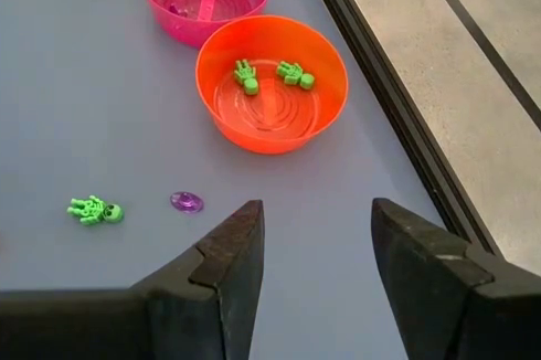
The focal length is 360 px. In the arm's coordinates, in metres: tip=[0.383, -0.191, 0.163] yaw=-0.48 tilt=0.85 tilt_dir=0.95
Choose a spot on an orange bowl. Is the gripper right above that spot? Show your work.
Orange bowl: pixel (274, 78)
Going straight down, the gripper lands at: (262, 291)
Offset right in the picture ≈ 0.005 m
Offset up in the picture ≈ 0.181 m
Picture right, in the arm's axes = (cos(yaw), sin(yaw)) = (cos(-0.48), sin(-0.48)) = (0.887, -0.462)
Picture up, in the arm's axes = (-sin(yaw), cos(yaw)) = (0.462, 0.887)
Move = offset right × picture right + offset up × picture up = 0.005 × (0.887, -0.462) + 0.181 × (0.462, 0.887) = (0.088, 0.158) m
Target = tip + move = (0.383, -0.191) + (0.088, 0.158) = (0.471, -0.033) m
Length of the move = √(0.088² + 0.158²) = 0.181 m
Lined up (within 0.02 m)? 0.181 ≥ 0.02, so no
